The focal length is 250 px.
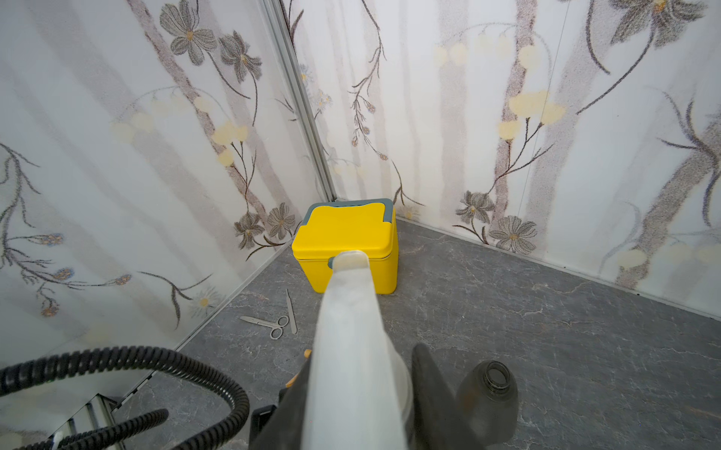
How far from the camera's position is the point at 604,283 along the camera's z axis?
51.6cm

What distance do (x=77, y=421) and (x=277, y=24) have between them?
0.895 meters

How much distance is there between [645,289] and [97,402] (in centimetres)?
112.2

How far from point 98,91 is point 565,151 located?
0.822m

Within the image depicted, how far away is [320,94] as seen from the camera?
27.71 inches

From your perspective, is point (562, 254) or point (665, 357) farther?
point (562, 254)

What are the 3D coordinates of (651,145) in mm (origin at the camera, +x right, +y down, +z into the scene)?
(443, -105, 393)

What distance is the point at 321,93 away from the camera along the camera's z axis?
699 millimetres

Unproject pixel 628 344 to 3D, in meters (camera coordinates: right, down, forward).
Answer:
(0.446, 0.201, 0.431)

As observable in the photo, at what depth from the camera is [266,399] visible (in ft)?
1.549

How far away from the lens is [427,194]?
0.690 metres

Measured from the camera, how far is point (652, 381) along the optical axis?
15.47 inches

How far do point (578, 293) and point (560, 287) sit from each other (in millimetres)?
30

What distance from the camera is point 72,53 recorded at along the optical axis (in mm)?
402

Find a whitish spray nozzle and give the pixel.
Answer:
[352, 312]

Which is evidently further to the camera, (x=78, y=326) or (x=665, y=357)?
(x=78, y=326)

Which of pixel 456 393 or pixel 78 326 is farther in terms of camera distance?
pixel 78 326

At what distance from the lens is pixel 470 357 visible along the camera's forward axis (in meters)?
0.462
